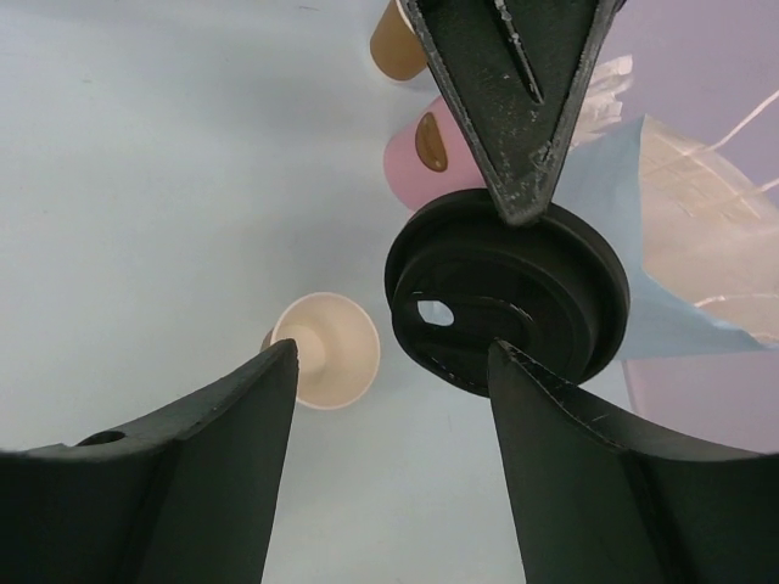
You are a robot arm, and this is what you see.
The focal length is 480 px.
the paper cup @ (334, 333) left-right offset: 5.3 cm to the left
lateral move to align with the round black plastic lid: 2.7 cm to the right
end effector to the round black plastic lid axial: 2.5 cm
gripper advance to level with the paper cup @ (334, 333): 16.0 cm
